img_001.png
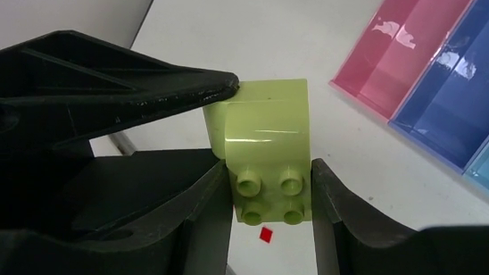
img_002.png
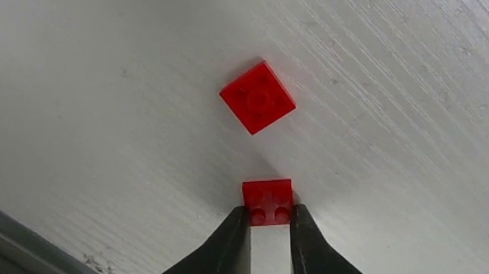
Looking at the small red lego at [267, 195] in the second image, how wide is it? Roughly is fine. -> Probably around 16 mm.
